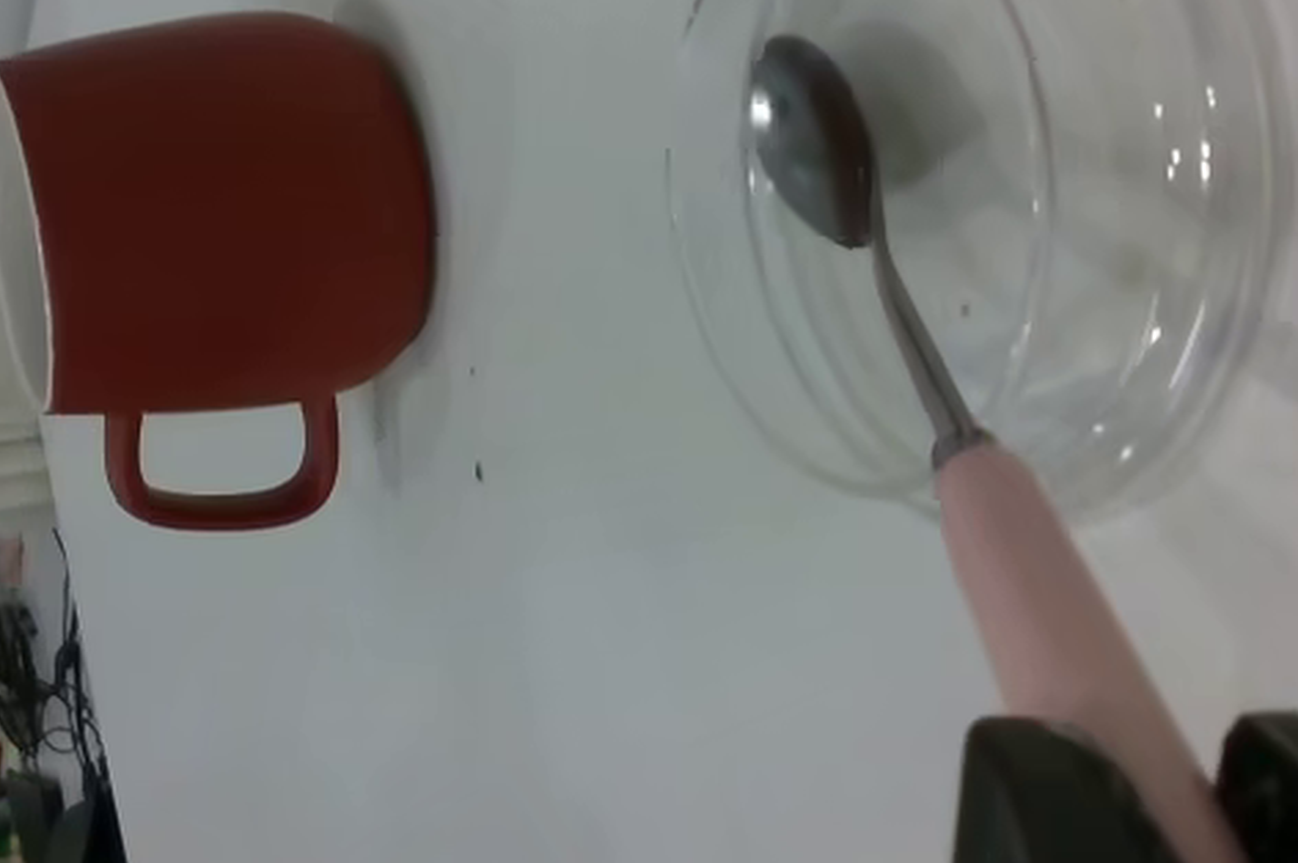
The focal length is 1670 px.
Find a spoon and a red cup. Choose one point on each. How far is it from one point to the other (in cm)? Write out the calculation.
Spoon: pixel (1065, 663), depth ≈ 13.0 cm
Red cup: pixel (210, 191), depth ≈ 35.1 cm
Gap across the image ≈ 12.0 cm
Depth gap = 35.1 - 13.0 = 22.1 cm
Straight-line distance = sqrt(gap across the image^2 + depth gap^2) = sqrt(12.0^2 + 22.1^2) = 25.1 cm
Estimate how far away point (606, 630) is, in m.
0.332
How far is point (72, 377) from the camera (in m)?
0.356
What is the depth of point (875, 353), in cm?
23.1
